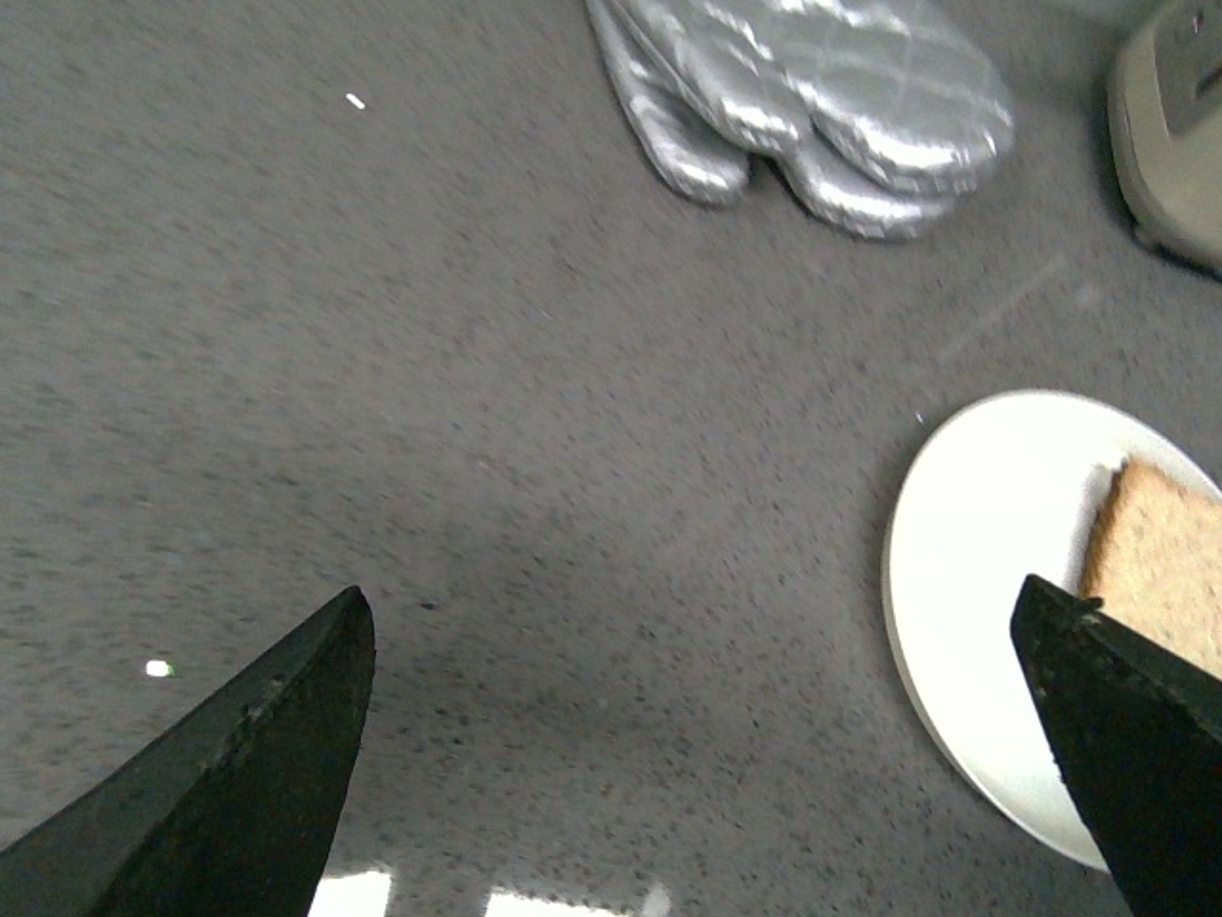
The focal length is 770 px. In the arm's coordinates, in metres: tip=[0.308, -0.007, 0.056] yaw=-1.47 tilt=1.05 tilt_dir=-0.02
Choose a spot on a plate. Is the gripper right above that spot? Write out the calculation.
Plate: pixel (1003, 491)
Going straight down, the gripper lands at: (524, 773)
Gap right in the image ≈ 0.197 m
Gap up in the image ≈ 0.120 m
Image right, in the arm's axes = (cos(yaw), sin(yaw)) = (cos(-1.47), sin(-1.47)) = (0.101, -0.995)
Image up, in the arm's axes = (-sin(yaw), cos(yaw)) = (0.995, 0.101)
Move = gap right × image right + gap up × image up = 0.197 × (0.101, -0.995) + 0.120 × (0.995, 0.101) = (0.139, -0.184) m
Goal = tip + move = (0.308, -0.007) + (0.139, -0.184) = (0.447, -0.191) m
Length of the move = √(0.139² + (-0.184)²) = 0.231 m
Lined up (within 0.02 m)? 0.231 ≥ 0.02, so no
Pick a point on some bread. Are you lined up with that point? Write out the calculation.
Bread: pixel (1152, 568)
Going straight down, the gripper lands at: (524, 773)
Gap right in the image ≈ 0.249 m
Gap up in the image ≈ 0.084 m
Image right, in the arm's axes = (cos(yaw), sin(yaw)) = (cos(-1.47), sin(-1.47)) = (0.101, -0.995)
Image up, in the arm's axes = (-sin(yaw), cos(yaw)) = (0.995, 0.101)
Move = gap right × image right + gap up × image up = 0.249 × (0.101, -0.995) + 0.084 × (0.995, 0.101) = (0.109, -0.239) m
Goal = tip + move = (0.308, -0.007) + (0.109, -0.239) = (0.417, -0.246) m
Length of the move = √(0.109² + (-0.239)²) = 0.263 m
Lined up (within 0.02 m)? 0.263 ≥ 0.02, so no
